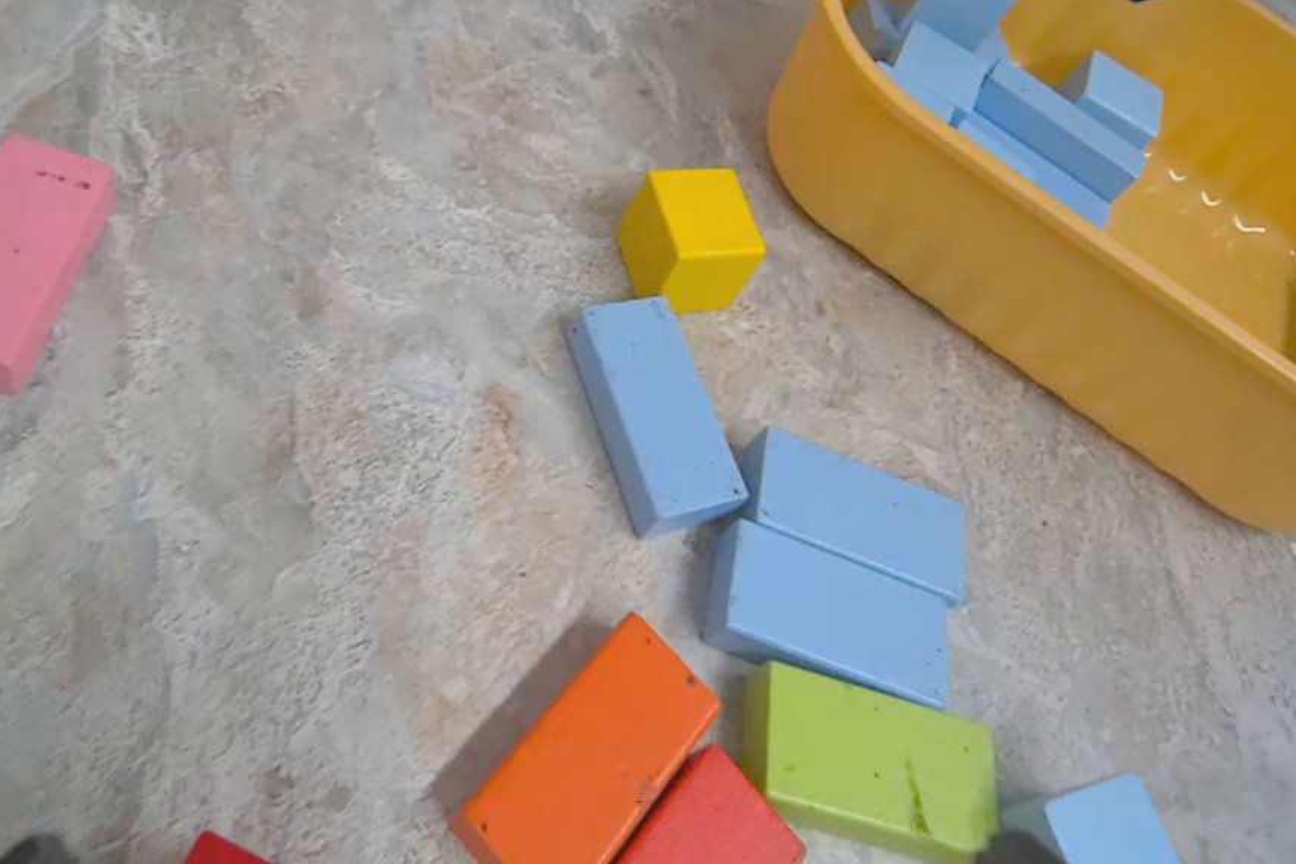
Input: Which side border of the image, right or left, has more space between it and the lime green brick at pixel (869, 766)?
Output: Left.
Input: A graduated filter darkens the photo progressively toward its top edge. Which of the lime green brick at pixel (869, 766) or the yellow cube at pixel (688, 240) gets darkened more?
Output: The yellow cube.
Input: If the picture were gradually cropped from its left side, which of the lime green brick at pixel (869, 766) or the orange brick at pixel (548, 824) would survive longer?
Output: The lime green brick.
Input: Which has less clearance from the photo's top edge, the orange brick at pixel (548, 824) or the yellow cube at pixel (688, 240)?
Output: The yellow cube.
